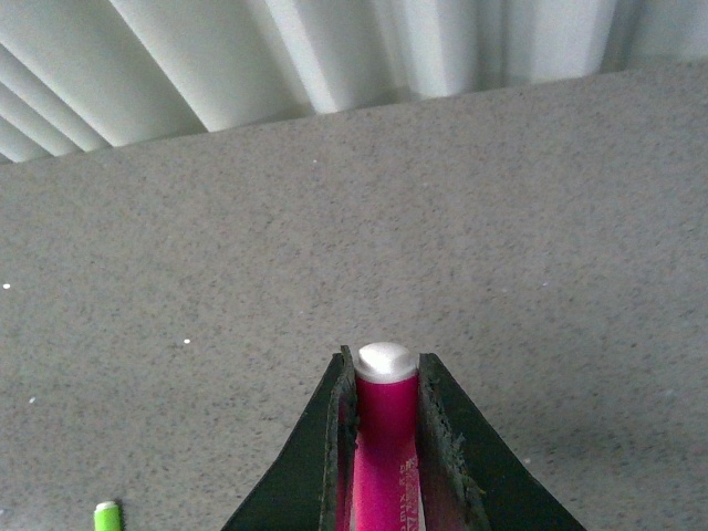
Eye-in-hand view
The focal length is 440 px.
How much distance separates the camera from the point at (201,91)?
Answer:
about 450 millimetres
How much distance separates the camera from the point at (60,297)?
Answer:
about 437 millimetres
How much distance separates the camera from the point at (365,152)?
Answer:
about 423 millimetres
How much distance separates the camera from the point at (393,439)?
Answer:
about 94 millimetres
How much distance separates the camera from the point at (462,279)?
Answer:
about 334 millimetres
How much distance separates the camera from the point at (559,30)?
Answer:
about 366 millimetres
